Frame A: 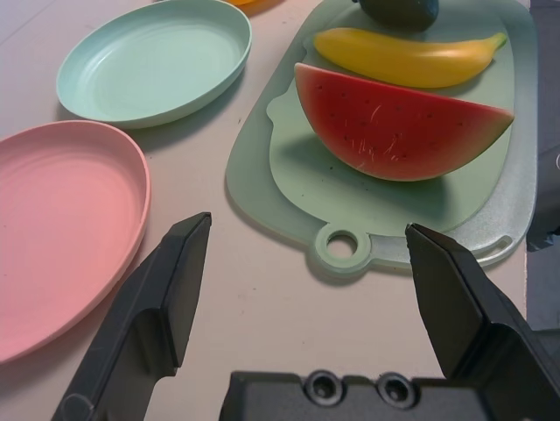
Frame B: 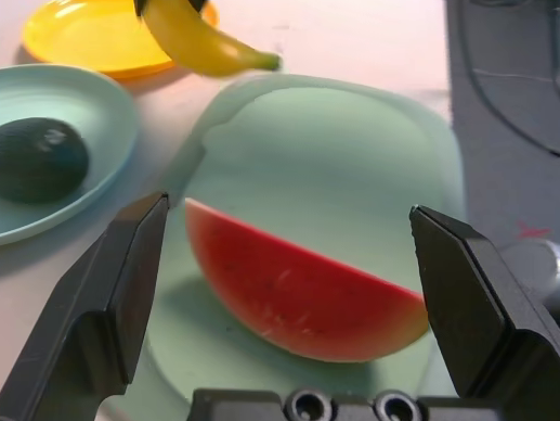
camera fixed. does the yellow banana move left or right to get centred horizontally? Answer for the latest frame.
right

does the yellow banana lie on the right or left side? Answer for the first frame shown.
right

